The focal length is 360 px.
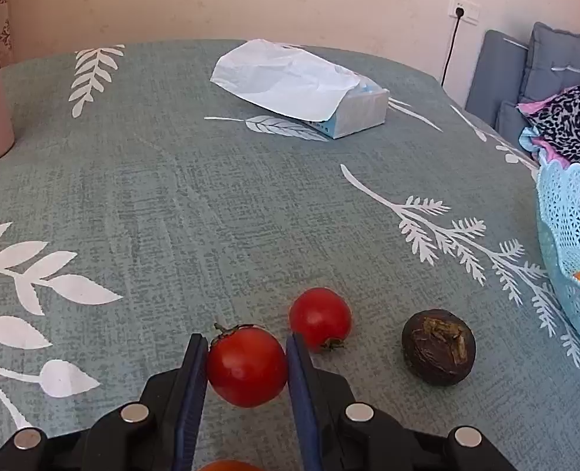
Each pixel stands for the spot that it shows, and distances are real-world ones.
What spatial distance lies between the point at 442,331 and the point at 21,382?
0.641 ft

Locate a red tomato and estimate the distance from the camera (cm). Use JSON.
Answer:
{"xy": [246, 365], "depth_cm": 10.7}

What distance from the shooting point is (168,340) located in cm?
15.3

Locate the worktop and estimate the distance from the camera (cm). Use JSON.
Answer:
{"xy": [192, 217], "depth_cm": 21.5}

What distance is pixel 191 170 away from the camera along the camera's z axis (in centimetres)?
24.8

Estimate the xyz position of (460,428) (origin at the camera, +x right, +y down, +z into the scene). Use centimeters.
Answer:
(4.1, 4.4, 6.9)

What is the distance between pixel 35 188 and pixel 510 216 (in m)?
0.393

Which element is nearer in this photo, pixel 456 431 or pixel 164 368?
pixel 456 431

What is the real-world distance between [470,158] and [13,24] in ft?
3.536

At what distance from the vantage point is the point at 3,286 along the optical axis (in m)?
0.149

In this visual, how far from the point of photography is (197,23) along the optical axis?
2.838ft

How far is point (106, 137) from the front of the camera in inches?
10.47

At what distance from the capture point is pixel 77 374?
0.423ft

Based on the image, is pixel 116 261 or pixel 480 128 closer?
pixel 116 261

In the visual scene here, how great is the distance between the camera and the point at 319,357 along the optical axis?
16.3 cm

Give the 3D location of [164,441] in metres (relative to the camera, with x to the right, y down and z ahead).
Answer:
(-0.027, 0.047, 0.068)

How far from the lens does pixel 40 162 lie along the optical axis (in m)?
0.230

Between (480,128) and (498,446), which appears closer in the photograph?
(498,446)

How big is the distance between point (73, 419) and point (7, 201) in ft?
0.544
